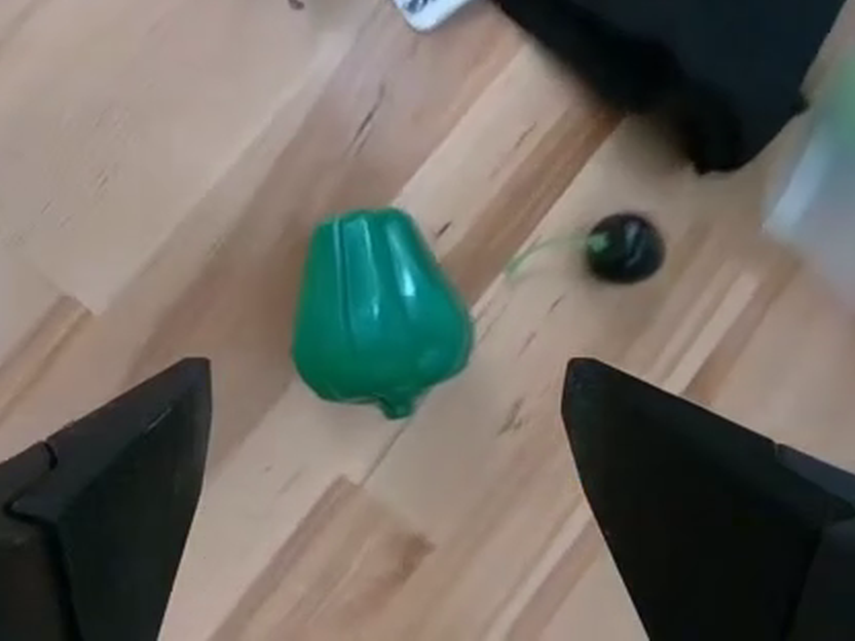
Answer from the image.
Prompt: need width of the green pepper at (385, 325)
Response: ~47 millimeters

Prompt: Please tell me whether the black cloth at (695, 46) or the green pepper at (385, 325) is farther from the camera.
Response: the black cloth

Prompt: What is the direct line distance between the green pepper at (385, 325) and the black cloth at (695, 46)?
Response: ~142 millimeters

